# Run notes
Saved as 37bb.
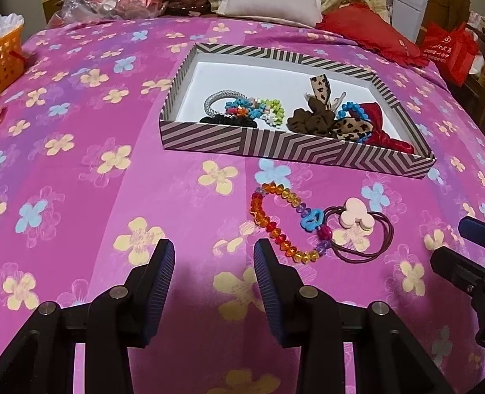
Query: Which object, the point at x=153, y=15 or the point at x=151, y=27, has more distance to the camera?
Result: point at x=153, y=15
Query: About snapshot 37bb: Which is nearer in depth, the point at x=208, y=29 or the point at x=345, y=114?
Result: point at x=345, y=114
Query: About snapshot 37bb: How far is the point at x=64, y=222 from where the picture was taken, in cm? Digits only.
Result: 17.5
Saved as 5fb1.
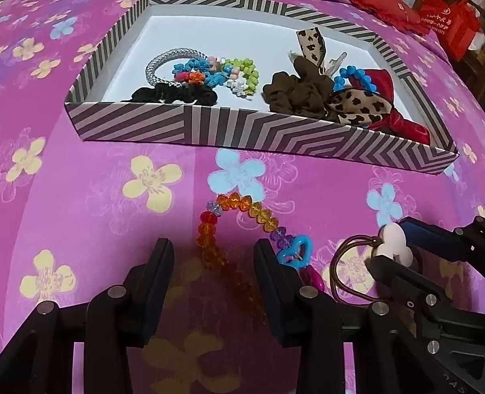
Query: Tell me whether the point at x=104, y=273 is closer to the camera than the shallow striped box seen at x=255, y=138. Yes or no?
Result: Yes
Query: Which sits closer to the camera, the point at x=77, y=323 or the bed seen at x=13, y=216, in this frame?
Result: point at x=77, y=323
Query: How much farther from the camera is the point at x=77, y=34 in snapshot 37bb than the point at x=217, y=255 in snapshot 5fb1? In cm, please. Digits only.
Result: 35.3
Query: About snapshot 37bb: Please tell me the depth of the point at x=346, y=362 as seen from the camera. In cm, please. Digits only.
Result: 14.0
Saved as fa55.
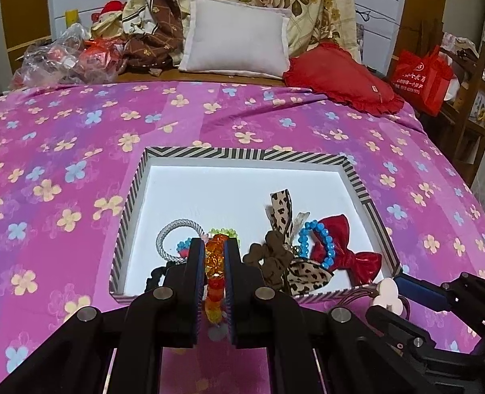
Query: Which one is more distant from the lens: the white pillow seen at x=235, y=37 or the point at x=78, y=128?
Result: white pillow seen at x=235, y=37
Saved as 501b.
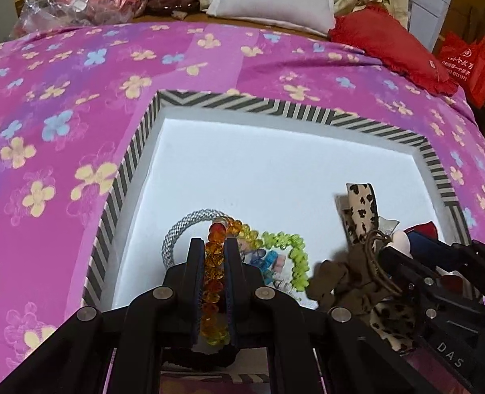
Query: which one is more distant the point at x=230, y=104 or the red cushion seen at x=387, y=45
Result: red cushion seen at x=387, y=45
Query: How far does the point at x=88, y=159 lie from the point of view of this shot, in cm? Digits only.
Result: 19.9
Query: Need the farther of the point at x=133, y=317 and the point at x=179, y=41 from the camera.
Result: point at x=179, y=41
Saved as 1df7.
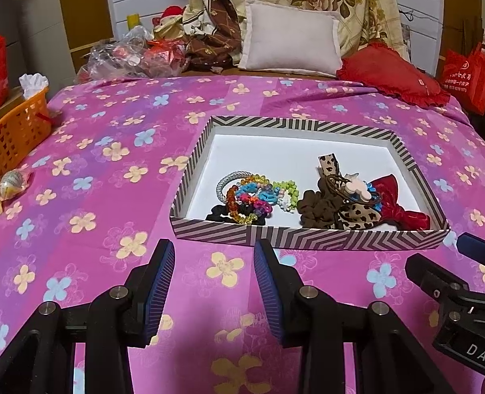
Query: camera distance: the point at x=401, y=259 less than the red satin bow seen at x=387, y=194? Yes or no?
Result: Yes
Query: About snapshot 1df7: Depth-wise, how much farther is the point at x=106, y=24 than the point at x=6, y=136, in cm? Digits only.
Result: 58.0
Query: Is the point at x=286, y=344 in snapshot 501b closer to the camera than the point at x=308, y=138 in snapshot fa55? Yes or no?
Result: Yes
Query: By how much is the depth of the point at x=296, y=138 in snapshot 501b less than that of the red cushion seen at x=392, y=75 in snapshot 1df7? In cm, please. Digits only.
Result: 37.1
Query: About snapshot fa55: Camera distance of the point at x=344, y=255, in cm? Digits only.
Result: 27.3
